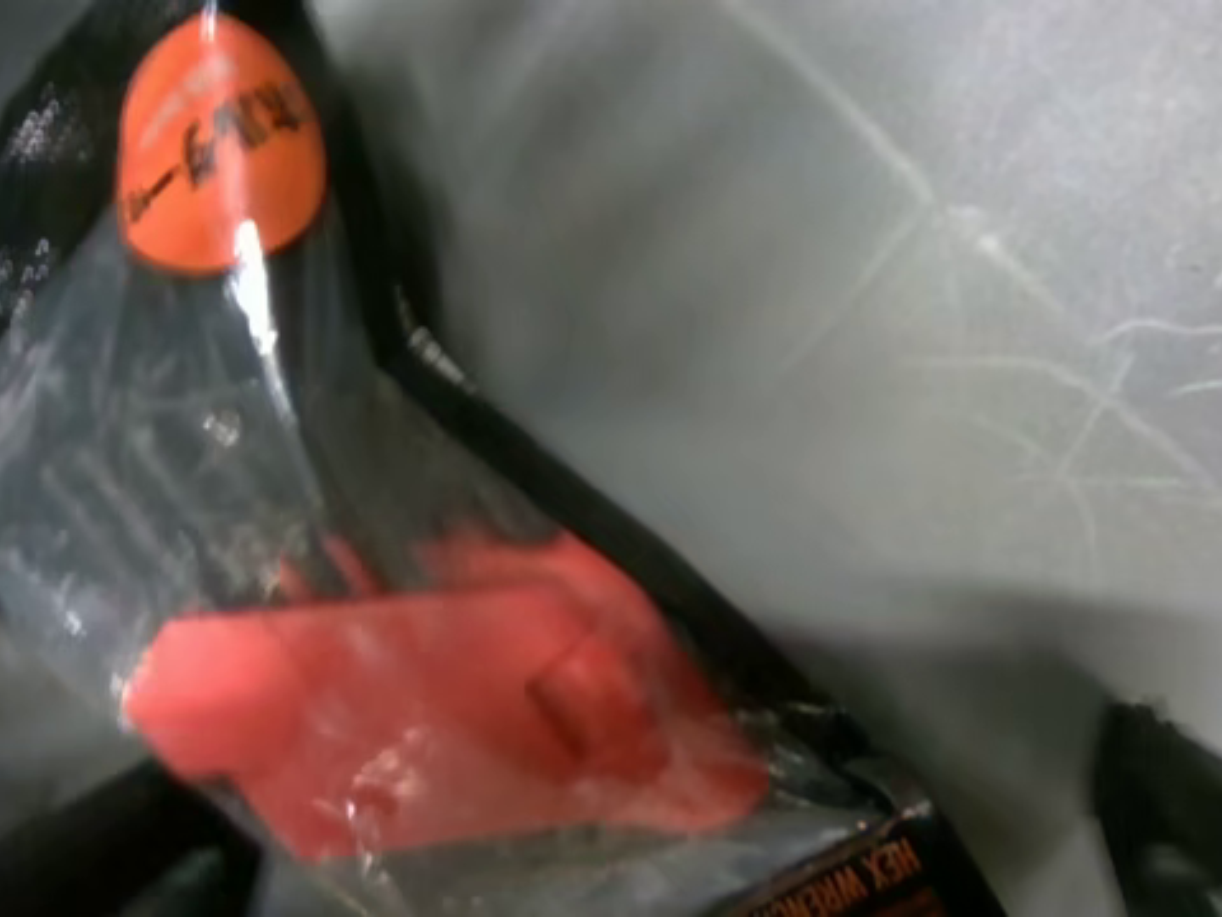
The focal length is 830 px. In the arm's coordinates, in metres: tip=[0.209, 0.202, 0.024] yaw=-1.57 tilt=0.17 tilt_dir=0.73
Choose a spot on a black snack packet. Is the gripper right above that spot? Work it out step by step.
Black snack packet: pixel (385, 627)
Where the gripper would land: (680, 752)
Offset right in the picture ≈ -0.024 m
Offset up in the picture ≈ 0.025 m
Picture right, in the arm's axes = (cos(yaw), sin(yaw)) = (cos(-1.57), sin(-1.57)) = (0.001, -1.000)
Picture up, in the arm's axes = (-sin(yaw), cos(yaw)) = (1.000, 0.001)
Move = offset right × picture right + offset up × picture up = -0.024 × (0.001, -1.000) + 0.025 × (1.000, 0.001) = (0.025, 0.024) m
Goal = tip + move = (0.209, 0.202) + (0.025, 0.024) = (0.234, 0.226) m
Distance to move = √(0.025² + 0.024²) = 0.035 m
Lined up (within 0.02 m)? 0.035 ≥ 0.02, so no
